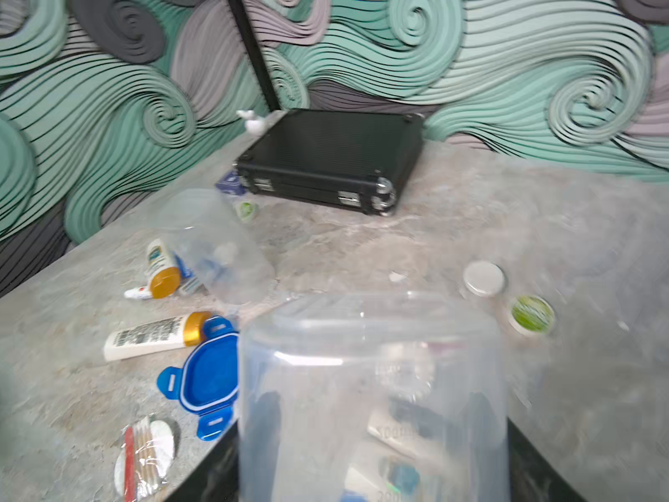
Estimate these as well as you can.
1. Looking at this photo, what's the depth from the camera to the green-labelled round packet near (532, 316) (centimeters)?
32.5 cm.
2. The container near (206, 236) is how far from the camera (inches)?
11.8 in.
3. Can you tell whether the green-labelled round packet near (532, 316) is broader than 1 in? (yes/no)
Yes.
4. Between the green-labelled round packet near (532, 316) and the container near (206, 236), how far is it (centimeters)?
37.3 cm.
